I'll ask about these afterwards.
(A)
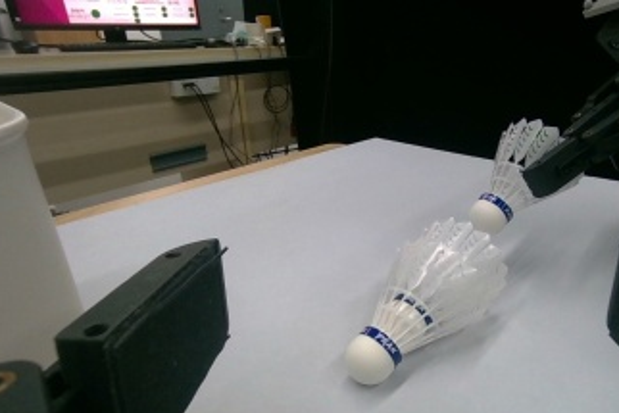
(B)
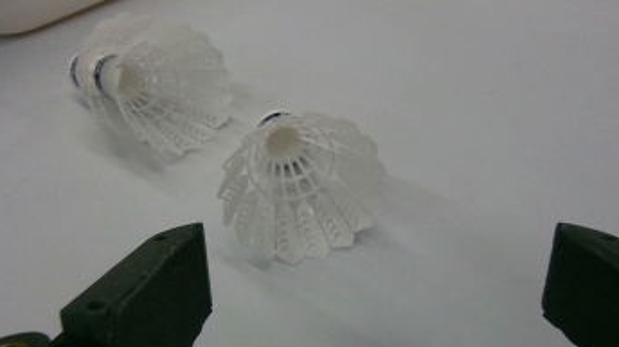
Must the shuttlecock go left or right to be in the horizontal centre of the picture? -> Right
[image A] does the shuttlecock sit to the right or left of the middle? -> Right
